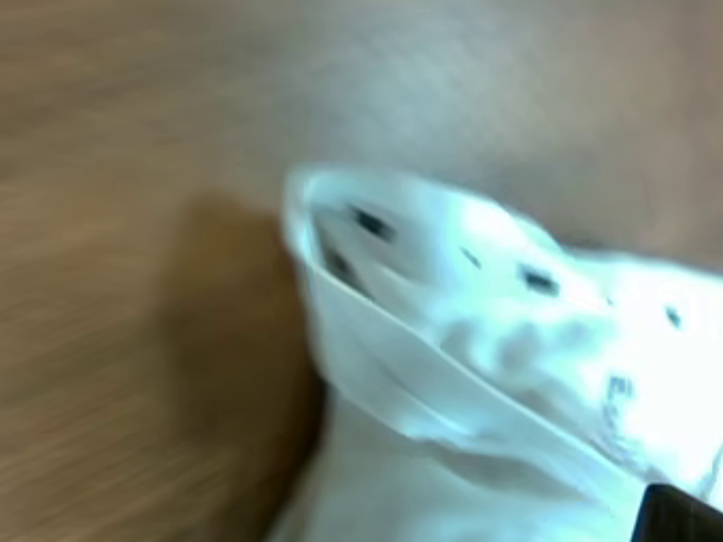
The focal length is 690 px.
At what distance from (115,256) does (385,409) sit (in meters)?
0.080

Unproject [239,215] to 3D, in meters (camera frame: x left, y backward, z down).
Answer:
(0.034, -0.187, -0.015)

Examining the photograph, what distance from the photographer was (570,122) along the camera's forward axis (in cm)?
25.9

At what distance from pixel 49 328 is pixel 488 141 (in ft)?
0.496

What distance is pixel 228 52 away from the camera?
181 mm

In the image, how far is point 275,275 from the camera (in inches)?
7.67

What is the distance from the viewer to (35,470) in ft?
0.530

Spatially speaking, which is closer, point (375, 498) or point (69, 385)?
point (69, 385)

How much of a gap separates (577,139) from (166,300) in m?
0.165

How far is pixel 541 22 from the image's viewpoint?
0.809ft

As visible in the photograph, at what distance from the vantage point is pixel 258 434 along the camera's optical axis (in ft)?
0.642

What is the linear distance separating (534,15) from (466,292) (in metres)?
0.116

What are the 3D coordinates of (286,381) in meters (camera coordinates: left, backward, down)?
(0.022, -0.200, 0.032)

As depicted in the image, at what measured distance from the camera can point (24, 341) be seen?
158mm

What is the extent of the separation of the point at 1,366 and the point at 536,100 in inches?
7.54

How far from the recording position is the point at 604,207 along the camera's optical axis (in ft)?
0.897

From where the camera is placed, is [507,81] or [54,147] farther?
[507,81]

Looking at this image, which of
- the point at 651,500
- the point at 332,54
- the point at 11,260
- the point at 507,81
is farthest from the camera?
the point at 507,81

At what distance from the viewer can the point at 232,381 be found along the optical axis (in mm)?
190

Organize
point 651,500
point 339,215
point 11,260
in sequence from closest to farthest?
1. point 651,500
2. point 11,260
3. point 339,215

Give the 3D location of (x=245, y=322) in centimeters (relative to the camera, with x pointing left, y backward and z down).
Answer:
(3.3, -19.1, 1.4)

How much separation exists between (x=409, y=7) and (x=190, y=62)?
0.075m

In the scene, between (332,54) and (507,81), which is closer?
(332,54)
